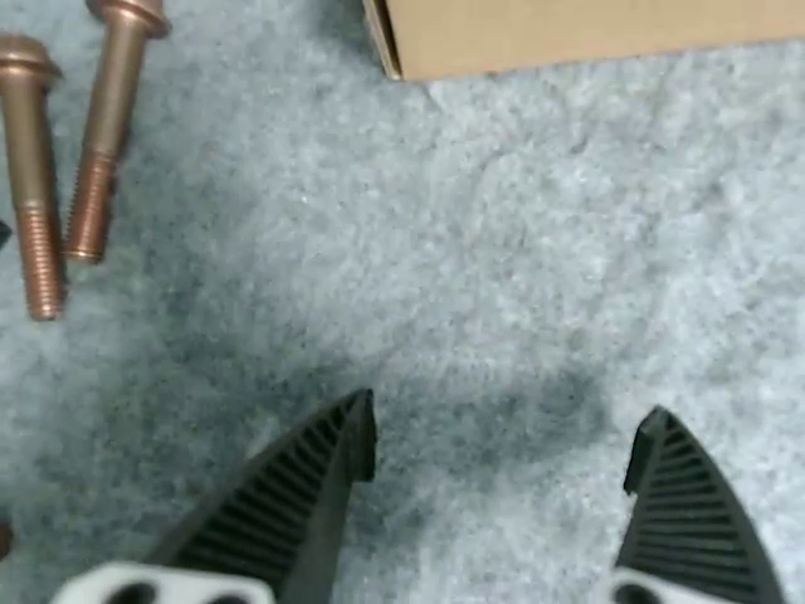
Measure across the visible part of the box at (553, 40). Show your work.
Physical size ≈ 9.5 cm
Edge pixels: (375, 40), (759, 40)
Size in the image = 759 - 375 = 384 px
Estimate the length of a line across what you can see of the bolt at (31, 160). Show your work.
Physical size ≈ 7.3 cm
Edge pixels: (29, 37), (34, 317)
Size in the image = √((34 - 29)² + (317 - 37)²) = 280 px
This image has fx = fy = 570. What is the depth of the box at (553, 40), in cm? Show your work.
Distance from the camera = focal length × physical size / size in the image = 570 × 9.5 / 384 = 14.1 cm
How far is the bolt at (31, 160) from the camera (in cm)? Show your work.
Distance from the camera = focal length × physical size / size in the image = 570 × 7.3 / 280 = 14.9 cm
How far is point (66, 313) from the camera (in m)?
0.148
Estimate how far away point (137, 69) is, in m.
0.150
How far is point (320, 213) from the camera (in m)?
0.144
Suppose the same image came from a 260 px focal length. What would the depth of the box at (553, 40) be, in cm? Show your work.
Distance from the camera = focal length × physical size / size in the image = 260 × 9.5 / 384 = 6.4 cm
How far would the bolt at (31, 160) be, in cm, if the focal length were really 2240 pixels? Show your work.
Distance from the camera = focal length × physical size / size in the image = 2240 × 7.3 / 280 = 58.4 cm
